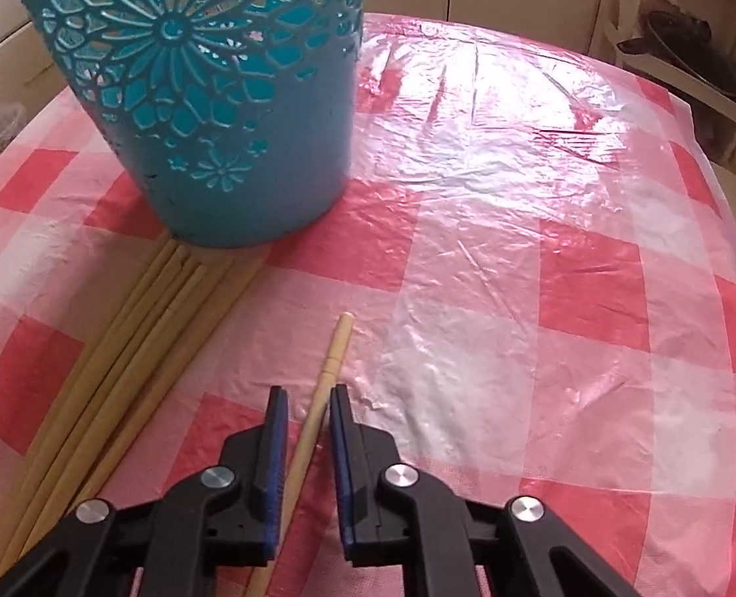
How far is the surface at column 21, row 340 located from the surface at column 338, row 180 in millimeters? Digits only. -> 166
I need to know which of the surface at column 428, row 60 and the surface at column 282, row 41 is farther from the camera. -> surface at column 428, row 60
I'm wondering how far the surface at column 319, row 430 is from the surface at column 525, row 25. Answer in millimeters. Digits only. -> 1072
